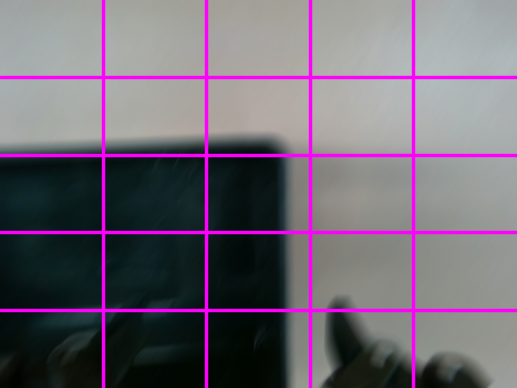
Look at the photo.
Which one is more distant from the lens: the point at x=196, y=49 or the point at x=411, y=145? The point at x=411, y=145
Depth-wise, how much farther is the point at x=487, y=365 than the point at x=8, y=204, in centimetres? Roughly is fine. 10 cm
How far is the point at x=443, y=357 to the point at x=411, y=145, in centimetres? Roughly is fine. 26 cm
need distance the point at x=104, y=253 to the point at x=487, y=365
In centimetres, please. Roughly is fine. 45 cm
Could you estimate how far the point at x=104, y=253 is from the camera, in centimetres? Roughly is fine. 29 cm
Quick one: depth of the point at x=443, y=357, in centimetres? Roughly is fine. 37 cm
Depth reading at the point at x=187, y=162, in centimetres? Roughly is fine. 27 cm
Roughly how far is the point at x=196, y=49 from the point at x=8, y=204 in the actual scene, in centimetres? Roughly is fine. 21 cm
